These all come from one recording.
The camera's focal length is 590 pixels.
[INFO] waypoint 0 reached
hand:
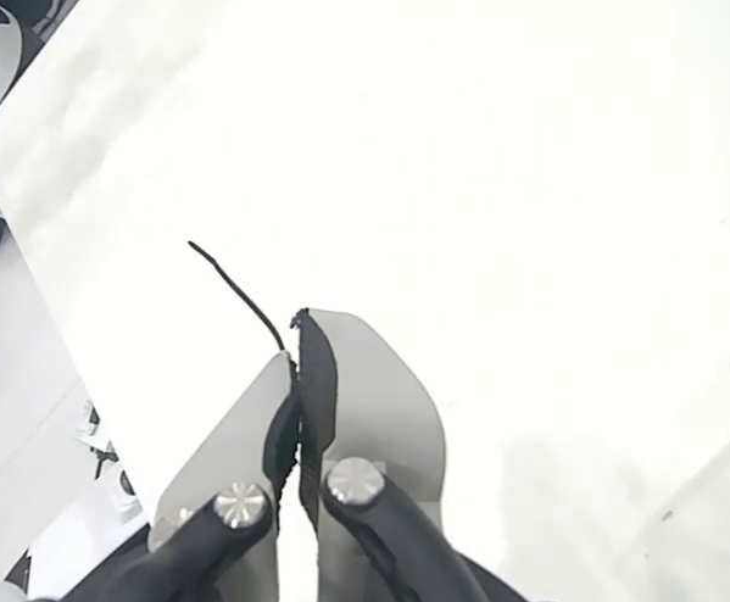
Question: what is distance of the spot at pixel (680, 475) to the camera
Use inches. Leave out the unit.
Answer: 8.6

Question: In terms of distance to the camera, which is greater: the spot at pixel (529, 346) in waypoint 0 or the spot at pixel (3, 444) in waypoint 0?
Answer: spot at pixel (3, 444) in waypoint 0

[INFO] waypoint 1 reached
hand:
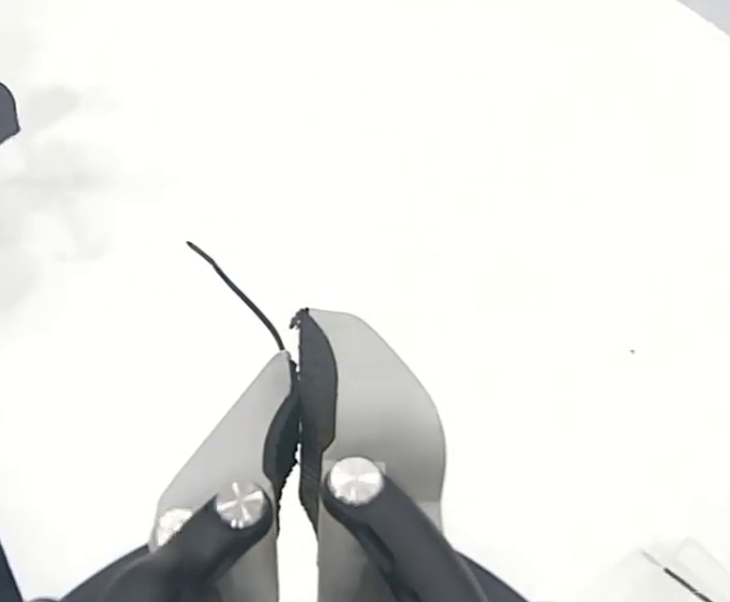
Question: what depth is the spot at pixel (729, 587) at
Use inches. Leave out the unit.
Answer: 11.0

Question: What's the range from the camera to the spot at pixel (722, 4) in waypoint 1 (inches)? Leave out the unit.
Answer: 53.6

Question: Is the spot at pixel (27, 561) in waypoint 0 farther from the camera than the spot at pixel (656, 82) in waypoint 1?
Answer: Yes.

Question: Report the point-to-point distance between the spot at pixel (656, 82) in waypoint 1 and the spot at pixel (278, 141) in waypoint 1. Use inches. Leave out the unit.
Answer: 10.5

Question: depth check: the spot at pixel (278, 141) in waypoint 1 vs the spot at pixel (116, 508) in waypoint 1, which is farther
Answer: spot at pixel (278, 141) in waypoint 1

